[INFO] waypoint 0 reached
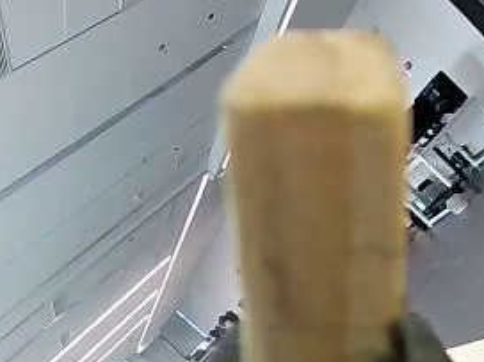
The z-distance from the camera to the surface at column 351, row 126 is 2 inches.
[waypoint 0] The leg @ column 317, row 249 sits 2 inches from the camera.
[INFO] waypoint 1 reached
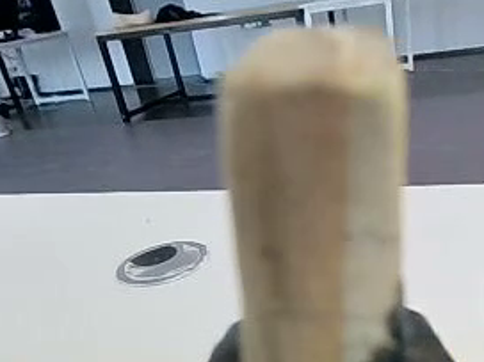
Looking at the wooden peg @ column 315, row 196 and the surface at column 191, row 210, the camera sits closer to the wooden peg @ column 315, row 196.
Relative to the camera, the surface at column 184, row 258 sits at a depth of 14 inches.
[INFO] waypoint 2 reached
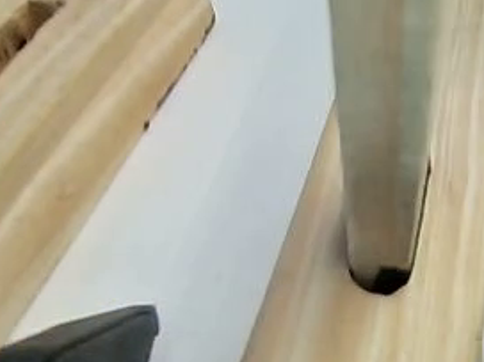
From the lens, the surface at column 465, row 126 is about 5 inches away.
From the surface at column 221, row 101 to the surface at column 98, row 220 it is 2 inches.
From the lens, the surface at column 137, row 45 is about 7 inches away.
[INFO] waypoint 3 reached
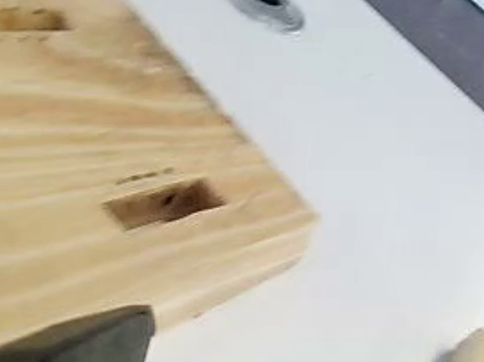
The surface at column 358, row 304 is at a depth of 8 inches.
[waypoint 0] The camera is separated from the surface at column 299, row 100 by 2 inches.
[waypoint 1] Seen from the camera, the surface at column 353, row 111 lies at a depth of 2 inches.
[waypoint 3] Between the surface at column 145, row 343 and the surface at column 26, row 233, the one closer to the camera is the surface at column 145, row 343.
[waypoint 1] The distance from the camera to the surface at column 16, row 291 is 14 inches.
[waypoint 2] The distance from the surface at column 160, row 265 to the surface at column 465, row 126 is 3 inches.
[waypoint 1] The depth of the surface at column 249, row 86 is 2 inches.
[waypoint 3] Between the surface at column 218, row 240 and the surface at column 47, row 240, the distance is 2 inches.
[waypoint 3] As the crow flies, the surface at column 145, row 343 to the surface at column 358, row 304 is 5 inches.
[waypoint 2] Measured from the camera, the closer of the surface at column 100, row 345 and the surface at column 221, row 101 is the surface at column 100, row 345.
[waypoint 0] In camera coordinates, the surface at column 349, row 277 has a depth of 2 inches.
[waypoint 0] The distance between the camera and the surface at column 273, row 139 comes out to 2 inches.
